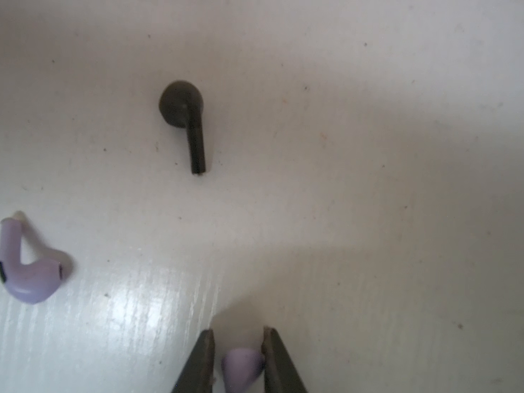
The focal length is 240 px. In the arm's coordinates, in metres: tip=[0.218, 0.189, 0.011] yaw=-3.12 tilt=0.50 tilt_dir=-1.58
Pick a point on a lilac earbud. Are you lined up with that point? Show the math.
Lilac earbud: at (242, 363)
Going straight down, the gripper lands at: (236, 337)
Gap right in the image ≈ 0.002 m
Gap up in the image ≈ -0.006 m
Image right, in the arm's axes = (cos(yaw), sin(yaw)) = (cos(-3.12), sin(-3.12)) = (-1.000, -0.022)
Image up, in the arm's axes = (-sin(yaw), cos(yaw)) = (0.022, -1.000)
Move = gap right · image right + gap up · image up = 0.002 · (-1.000, -0.022) + (-0.006) · (0.022, -1.000) = (-0.002, 0.006) m
New position = tip + move = (0.218, 0.189) + (-0.002, 0.006) = (0.216, 0.195) m
Distance to move = √((-0.002)² + 0.006²) = 0.006 m
Lined up (within 0.02 m)? 0.006 < 0.02, so yes
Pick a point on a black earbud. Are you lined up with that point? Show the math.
Black earbud: at (185, 111)
Going straight down, the gripper lands at: (236, 337)
Gap right in the image ≈ -0.018 m
Gap up in the image ≈ 0.081 m
Image right, in the arm's axes = (cos(yaw), sin(yaw)) = (cos(-3.12), sin(-3.12)) = (-1.000, -0.022)
Image up, in the arm's axes = (-sin(yaw), cos(yaw)) = (0.022, -1.000)
Move = gap right · image right + gap up · image up = -0.018 · (-1.000, -0.022) + 0.081 · (0.022, -1.000) = (0.020, -0.081) m
New position = tip + move = (0.218, 0.189) + (0.020, -0.081) = (0.238, 0.108) m
Distance to move = √(0.020² + (-0.081)²) = 0.083 m
Lined up (within 0.02 m)? 0.083 ≥ 0.02, so no
